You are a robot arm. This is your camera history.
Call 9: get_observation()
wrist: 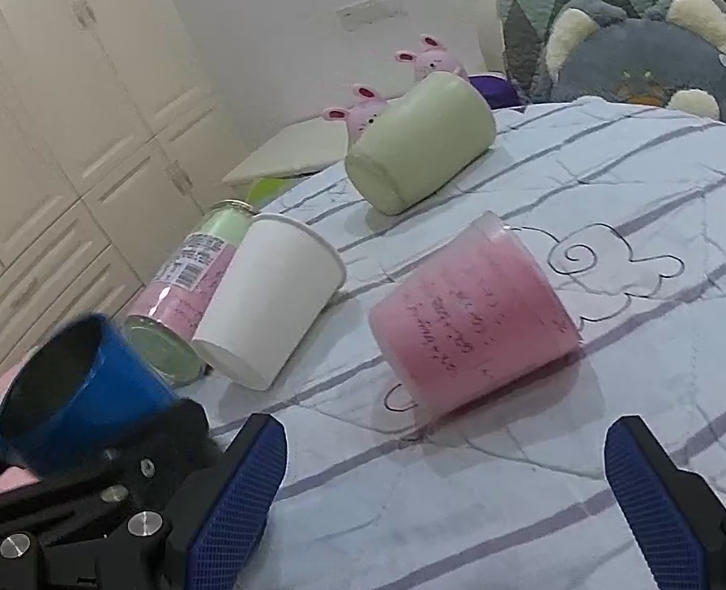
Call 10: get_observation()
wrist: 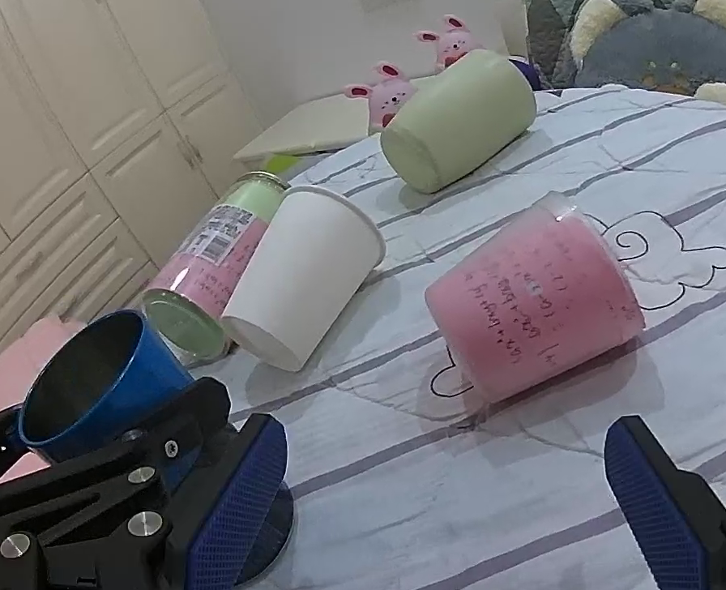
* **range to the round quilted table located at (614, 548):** 13 centimetres
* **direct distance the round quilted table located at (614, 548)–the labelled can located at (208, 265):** 27 centimetres
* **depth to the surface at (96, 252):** 172 centimetres
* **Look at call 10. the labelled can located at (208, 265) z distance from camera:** 30 centimetres
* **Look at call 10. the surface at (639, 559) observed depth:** 12 centimetres
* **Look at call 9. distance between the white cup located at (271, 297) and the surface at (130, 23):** 199 centimetres
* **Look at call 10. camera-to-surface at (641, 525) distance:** 8 centimetres
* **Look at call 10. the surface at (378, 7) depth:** 135 centimetres
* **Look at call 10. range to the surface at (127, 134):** 172 centimetres
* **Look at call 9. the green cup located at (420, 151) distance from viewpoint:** 35 centimetres
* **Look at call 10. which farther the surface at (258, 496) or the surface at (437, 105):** the surface at (437, 105)
